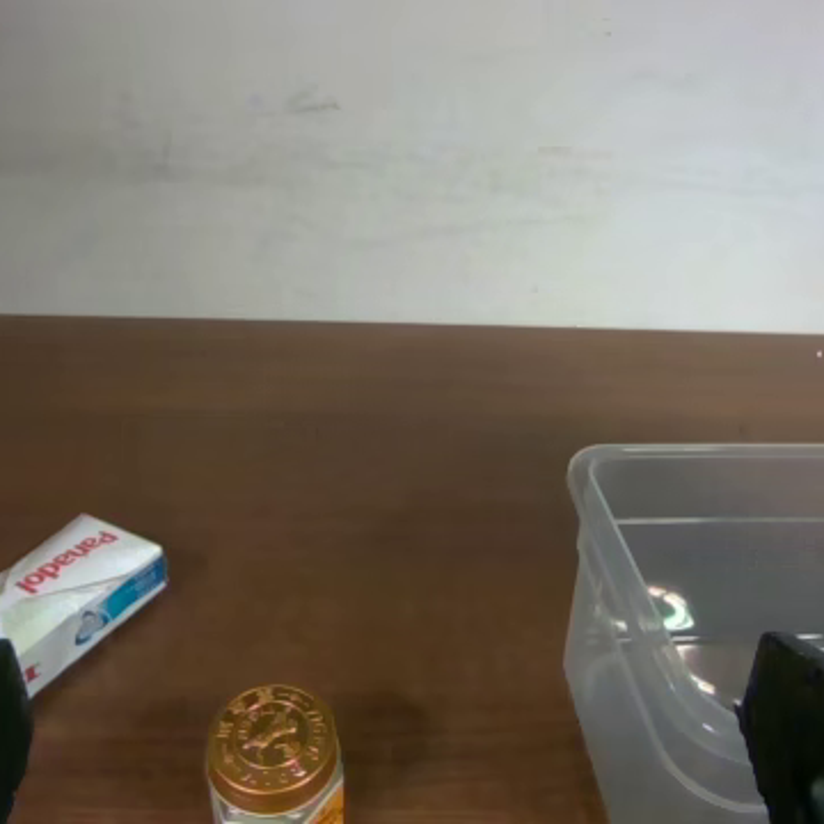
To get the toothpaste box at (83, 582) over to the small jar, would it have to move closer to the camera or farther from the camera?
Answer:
closer
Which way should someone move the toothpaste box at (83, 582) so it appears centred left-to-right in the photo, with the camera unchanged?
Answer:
right
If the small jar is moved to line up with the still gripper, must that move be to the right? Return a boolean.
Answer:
True
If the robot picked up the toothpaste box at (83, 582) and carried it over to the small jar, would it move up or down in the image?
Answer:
down
